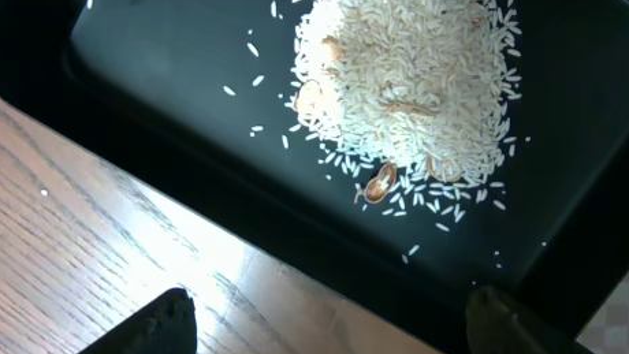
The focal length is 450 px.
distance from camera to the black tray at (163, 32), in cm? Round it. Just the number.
20
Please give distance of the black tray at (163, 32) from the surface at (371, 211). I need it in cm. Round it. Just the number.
13
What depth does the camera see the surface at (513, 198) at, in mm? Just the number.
216
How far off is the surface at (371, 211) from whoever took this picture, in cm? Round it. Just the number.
22
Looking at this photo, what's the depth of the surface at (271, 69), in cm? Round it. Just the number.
20
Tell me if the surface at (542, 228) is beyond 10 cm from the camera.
yes
